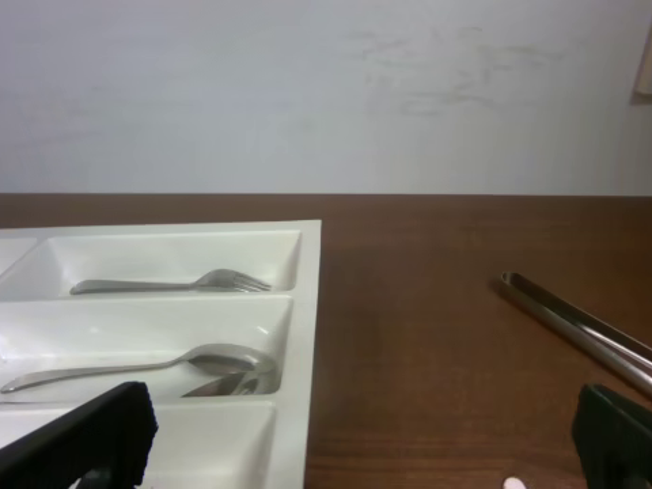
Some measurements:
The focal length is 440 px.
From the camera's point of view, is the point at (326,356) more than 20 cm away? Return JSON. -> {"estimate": true}
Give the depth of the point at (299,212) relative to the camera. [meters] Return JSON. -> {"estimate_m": 0.588}
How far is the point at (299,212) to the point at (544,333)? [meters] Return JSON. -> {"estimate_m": 0.337}
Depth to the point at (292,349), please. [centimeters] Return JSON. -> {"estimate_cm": 28.5}
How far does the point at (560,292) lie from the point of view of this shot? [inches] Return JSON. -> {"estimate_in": 16.1}
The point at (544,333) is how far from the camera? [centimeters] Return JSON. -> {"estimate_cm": 35.9}
